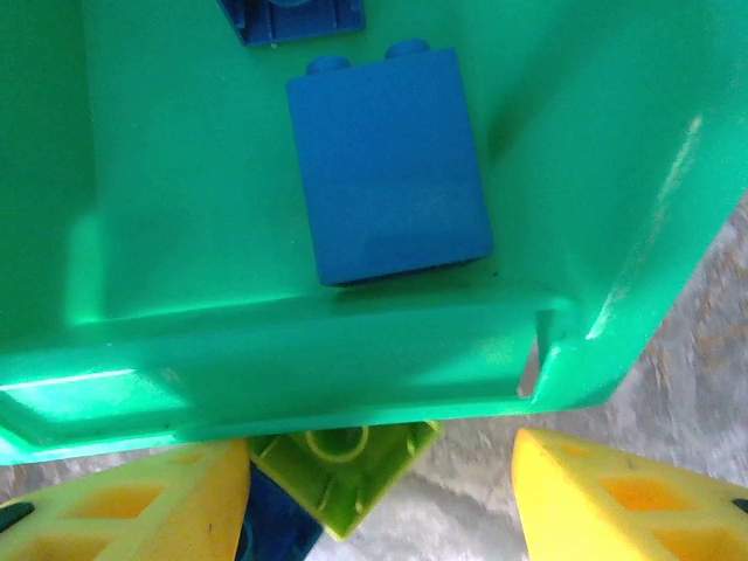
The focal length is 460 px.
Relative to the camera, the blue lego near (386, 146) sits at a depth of 8.2 cm.
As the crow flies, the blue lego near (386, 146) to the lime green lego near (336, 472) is 6.7 cm.
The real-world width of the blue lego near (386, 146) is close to 3.1 cm.
